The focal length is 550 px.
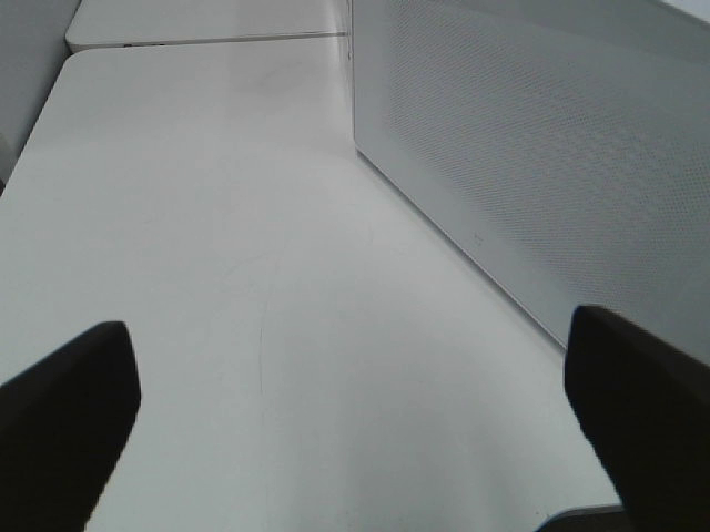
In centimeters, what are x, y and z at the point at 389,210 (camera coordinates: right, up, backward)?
(3.4, 2.9, -50.8)

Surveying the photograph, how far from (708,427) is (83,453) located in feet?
0.336

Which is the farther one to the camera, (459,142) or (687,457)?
(459,142)

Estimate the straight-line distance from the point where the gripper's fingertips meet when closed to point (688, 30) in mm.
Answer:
218

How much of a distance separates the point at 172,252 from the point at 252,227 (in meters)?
0.072

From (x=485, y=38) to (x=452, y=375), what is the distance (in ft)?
0.755

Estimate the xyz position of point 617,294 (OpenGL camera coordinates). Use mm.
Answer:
(160, -32, -334)

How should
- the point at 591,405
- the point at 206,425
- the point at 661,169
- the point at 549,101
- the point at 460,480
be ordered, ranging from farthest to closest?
the point at 206,425 → the point at 460,480 → the point at 549,101 → the point at 661,169 → the point at 591,405

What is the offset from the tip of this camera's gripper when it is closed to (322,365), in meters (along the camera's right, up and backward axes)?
(-0.023, -0.060, -0.285)

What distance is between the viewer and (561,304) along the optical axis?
38.8 centimetres

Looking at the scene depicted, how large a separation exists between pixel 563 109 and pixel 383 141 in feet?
0.696

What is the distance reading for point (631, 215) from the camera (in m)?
0.301

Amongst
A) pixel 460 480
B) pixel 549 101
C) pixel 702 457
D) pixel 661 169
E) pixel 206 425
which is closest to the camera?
pixel 702 457

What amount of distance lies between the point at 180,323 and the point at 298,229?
130 mm

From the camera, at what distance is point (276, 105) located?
2.028 feet

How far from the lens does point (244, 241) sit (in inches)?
19.20

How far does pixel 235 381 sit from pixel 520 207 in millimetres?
237

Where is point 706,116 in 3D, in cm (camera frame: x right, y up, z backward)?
(15.6, 5.5, -24.4)

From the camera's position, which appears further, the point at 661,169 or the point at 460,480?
the point at 460,480

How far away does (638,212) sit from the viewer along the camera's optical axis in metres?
0.296

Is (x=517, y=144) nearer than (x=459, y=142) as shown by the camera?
Yes

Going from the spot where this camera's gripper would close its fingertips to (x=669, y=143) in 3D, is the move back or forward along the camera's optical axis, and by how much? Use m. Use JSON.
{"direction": "forward", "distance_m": 0.143}

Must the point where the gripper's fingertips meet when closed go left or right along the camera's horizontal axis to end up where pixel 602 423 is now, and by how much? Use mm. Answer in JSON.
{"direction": "right", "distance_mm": 49}

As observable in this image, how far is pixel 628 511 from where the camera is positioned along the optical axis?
10.3 cm

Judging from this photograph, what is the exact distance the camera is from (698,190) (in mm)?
262

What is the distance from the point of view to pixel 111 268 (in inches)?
18.55

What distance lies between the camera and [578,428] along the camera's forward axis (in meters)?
0.371
